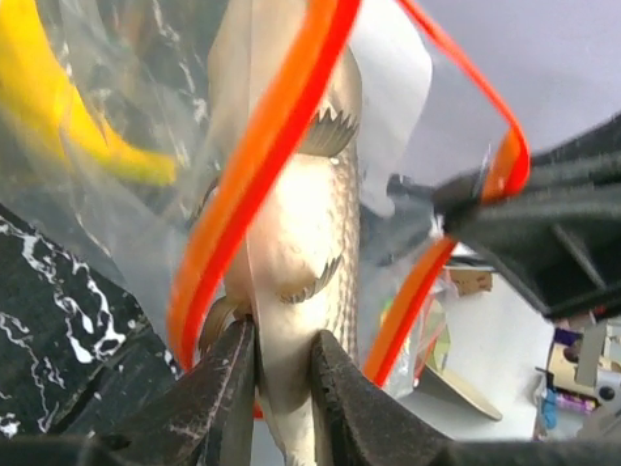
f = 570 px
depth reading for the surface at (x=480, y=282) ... 2.98 meters
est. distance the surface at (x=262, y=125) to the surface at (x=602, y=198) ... 0.11 meters
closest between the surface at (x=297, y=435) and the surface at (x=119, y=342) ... the surface at (x=297, y=435)
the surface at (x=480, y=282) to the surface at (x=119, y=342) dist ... 2.78 meters
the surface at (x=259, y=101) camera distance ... 0.13 meters
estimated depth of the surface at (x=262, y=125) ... 0.13 meters
